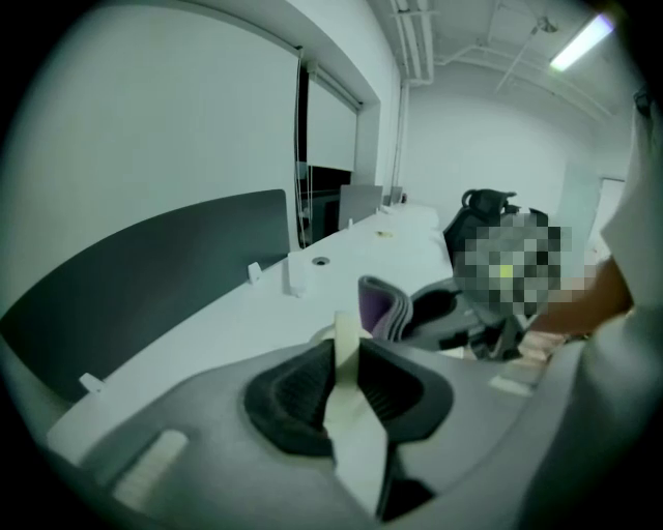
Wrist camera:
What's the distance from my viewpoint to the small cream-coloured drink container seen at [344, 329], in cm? 10.4
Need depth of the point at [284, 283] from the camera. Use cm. 46.0
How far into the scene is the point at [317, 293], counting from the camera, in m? 0.432
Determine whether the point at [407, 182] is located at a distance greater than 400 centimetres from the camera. No.
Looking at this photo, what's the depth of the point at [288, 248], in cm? 55.8
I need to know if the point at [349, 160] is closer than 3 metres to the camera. Yes.
